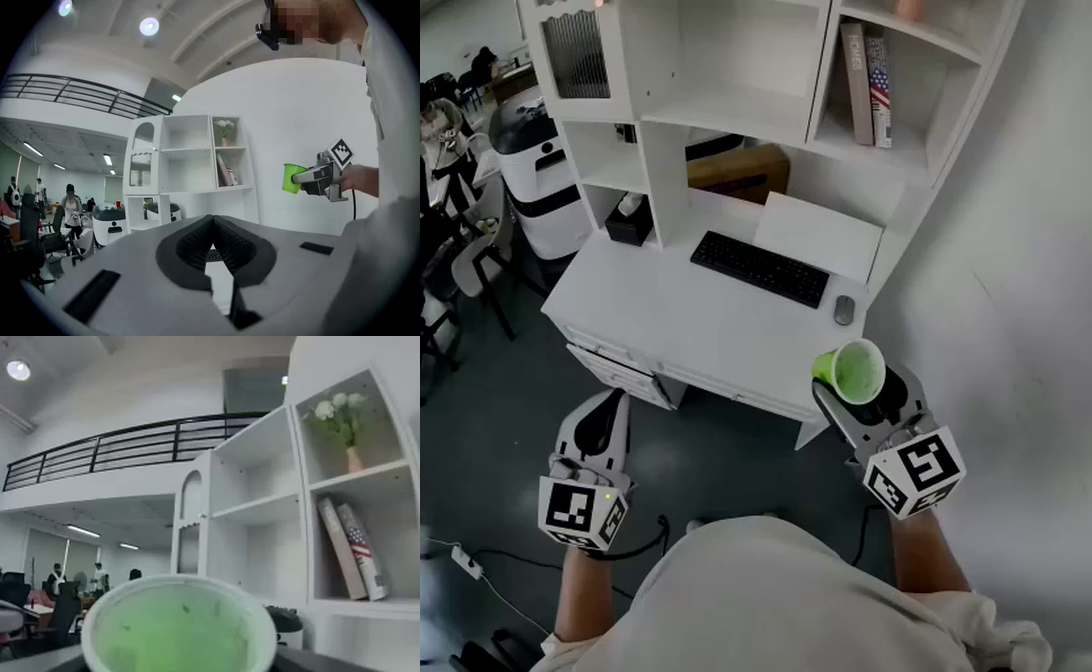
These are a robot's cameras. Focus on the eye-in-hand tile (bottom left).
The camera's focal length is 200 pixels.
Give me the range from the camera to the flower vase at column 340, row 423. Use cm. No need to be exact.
56

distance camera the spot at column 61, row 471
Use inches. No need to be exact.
135

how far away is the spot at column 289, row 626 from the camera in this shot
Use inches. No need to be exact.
53

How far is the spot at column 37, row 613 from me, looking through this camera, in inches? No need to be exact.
92

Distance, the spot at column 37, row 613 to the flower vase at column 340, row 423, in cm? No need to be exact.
415

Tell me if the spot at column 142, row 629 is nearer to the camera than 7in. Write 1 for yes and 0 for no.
1

